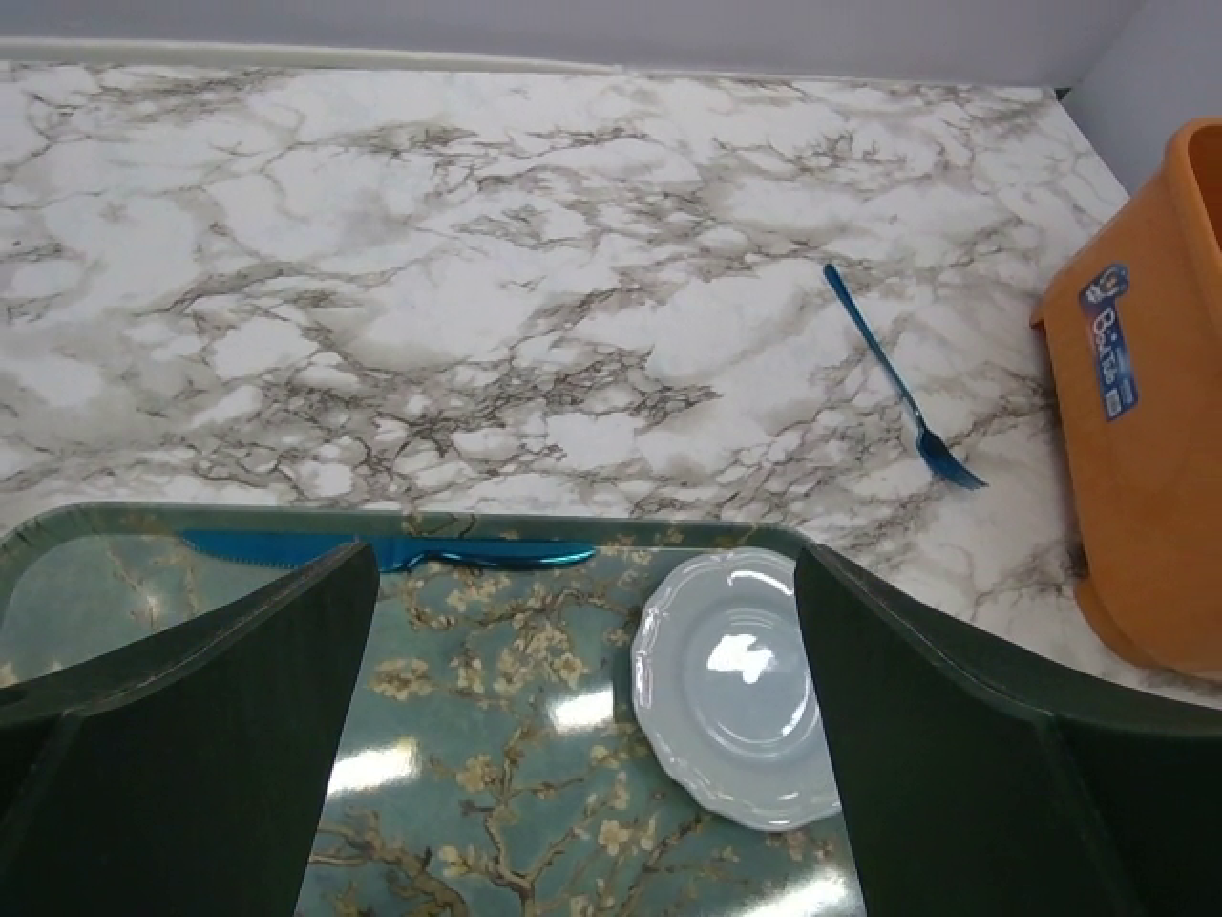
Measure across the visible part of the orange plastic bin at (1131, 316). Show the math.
True size ≈ 31.7 cm
Edges: (1127, 205), (1127, 658)
Size in the image = 658 - 205 = 453 px
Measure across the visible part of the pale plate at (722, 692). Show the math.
True size ≈ 14.0 cm
Edges: (698, 556), (751, 826)
Size in the image = sqrt((751 - 698)^2 + (826 - 556)^2) = 275 px
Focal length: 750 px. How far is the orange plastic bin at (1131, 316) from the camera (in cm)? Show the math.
Distance from the camera = focal length * true size / size in the image = 750 * 31.7 / 453 = 52.5 cm
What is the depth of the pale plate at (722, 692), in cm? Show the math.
Distance from the camera = focal length * true size / size in the image = 750 * 14.0 / 275 = 38.2 cm
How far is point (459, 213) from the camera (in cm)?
53.1
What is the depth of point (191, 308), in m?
0.446
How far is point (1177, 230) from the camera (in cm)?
47.8
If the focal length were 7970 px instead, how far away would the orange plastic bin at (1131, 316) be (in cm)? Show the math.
Distance from the camera = focal length * true size / size in the image = 7970 * 31.7 / 453 = 557.7 cm
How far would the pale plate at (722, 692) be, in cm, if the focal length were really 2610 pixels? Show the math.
Distance from the camera = focal length * true size / size in the image = 2610 * 14.0 / 275 = 132.9 cm
